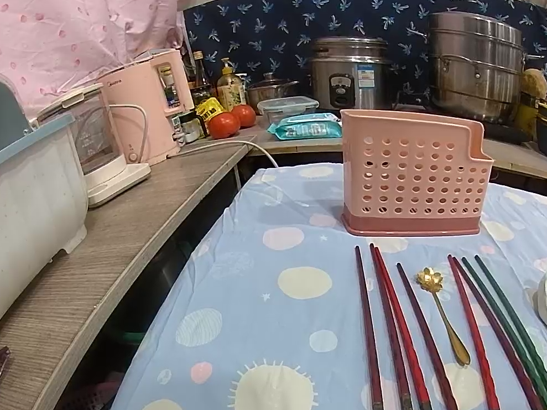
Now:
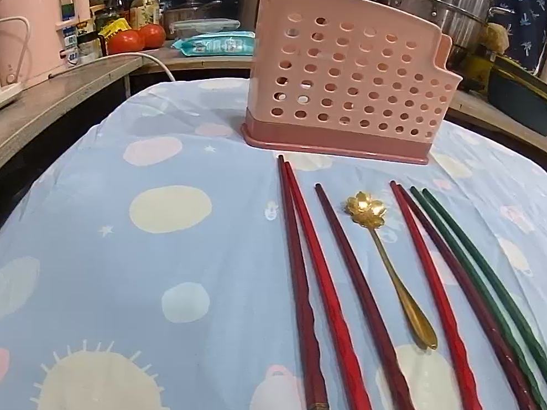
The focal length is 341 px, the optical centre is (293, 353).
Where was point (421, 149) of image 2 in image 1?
[471, 222]
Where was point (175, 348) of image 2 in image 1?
[320, 364]
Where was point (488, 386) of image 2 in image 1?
[505, 386]
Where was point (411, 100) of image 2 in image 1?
[458, 187]
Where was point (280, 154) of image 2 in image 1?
[371, 241]
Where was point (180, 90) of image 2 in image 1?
[286, 178]
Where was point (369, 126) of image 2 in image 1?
[430, 212]
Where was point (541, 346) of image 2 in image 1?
[543, 361]
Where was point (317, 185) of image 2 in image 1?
[398, 264]
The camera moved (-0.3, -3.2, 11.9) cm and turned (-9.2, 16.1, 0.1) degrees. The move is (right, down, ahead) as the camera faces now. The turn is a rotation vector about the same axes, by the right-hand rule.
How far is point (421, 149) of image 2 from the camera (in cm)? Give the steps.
In image 1: (471, 222)
Lens distortion: too large to triangulate
Estimated depth ≈ 27.1 cm
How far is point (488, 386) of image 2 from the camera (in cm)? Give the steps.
In image 1: (505, 386)
Lens distortion: too large to triangulate
Estimated depth ≈ 15.5 cm
